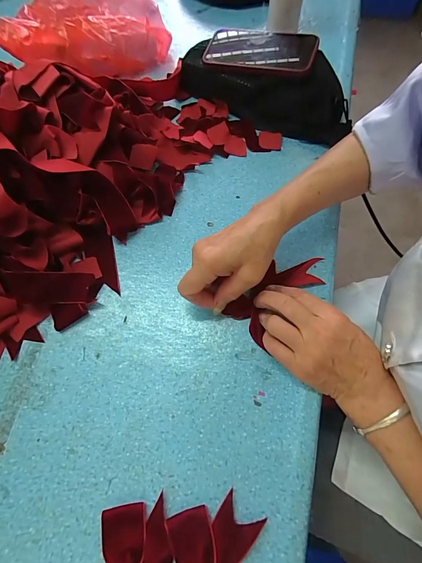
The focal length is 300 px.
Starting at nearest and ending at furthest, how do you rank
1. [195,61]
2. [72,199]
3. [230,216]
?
[72,199] < [230,216] < [195,61]

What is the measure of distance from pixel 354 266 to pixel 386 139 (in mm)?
983

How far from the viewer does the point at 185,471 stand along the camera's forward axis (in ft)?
1.00

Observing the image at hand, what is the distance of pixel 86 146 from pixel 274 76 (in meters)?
0.28

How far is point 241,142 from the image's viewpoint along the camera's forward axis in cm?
46.5

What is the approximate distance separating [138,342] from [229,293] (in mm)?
122

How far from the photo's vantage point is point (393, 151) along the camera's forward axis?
12.22 inches

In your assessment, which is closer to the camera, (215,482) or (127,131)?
(215,482)

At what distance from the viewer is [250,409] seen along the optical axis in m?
0.32

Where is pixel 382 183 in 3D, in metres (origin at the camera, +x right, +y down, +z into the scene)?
(0.195, -0.112, 0.338)

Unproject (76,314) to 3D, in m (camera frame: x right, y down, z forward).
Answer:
(-0.162, 0.039, 0.363)

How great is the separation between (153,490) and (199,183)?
0.37 meters

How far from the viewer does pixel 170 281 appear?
0.37 m

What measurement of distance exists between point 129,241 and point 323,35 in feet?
1.79

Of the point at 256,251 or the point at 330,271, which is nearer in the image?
the point at 256,251

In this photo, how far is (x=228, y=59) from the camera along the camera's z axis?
1.429 ft

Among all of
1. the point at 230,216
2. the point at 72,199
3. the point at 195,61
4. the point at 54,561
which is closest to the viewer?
the point at 54,561

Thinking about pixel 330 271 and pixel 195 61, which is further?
pixel 195 61

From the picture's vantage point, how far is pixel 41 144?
35.8 cm

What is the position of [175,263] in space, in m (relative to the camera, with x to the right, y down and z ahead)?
(-0.046, -0.024, 0.387)

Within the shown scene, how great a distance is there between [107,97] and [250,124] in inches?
8.46

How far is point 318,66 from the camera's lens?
1.375 ft

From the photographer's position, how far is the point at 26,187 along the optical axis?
1.123 ft
